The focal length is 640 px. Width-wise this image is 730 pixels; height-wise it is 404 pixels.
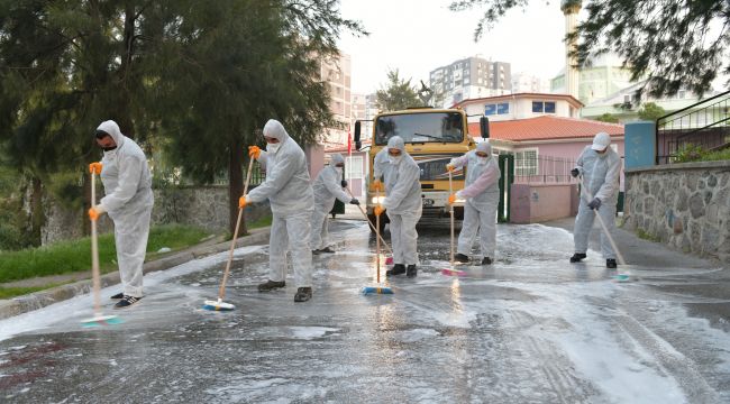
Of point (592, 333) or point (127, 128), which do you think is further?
point (127, 128)

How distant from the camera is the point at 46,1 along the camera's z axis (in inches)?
352

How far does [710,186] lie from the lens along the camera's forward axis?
896 cm

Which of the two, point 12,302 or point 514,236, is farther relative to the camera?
point 514,236

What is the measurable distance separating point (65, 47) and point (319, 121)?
5.44m

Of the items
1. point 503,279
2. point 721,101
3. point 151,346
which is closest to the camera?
point 151,346

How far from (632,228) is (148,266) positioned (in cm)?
964

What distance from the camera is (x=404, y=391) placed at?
141 inches

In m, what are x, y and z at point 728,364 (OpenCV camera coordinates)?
(2.31, 1.03, 4.06)

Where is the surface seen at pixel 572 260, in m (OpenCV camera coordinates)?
(2.89, 0.82, 8.91)

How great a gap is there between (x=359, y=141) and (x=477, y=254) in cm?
410

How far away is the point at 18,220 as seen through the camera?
23594 millimetres

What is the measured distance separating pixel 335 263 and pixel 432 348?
4.78m

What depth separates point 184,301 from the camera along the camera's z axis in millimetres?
6281

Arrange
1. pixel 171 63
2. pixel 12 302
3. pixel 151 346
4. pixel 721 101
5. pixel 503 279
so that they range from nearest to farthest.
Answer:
pixel 151 346
pixel 12 302
pixel 503 279
pixel 171 63
pixel 721 101

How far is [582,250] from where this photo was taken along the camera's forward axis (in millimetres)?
8969

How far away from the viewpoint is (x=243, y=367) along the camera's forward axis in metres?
4.05

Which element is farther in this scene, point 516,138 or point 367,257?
point 516,138

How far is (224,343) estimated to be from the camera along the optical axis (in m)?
4.63

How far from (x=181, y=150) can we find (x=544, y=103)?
34.8 meters

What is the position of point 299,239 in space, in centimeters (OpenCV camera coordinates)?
(-65, 37, 627)

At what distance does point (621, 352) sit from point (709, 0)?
17.7 feet

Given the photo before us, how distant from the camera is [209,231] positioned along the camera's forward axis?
1562cm
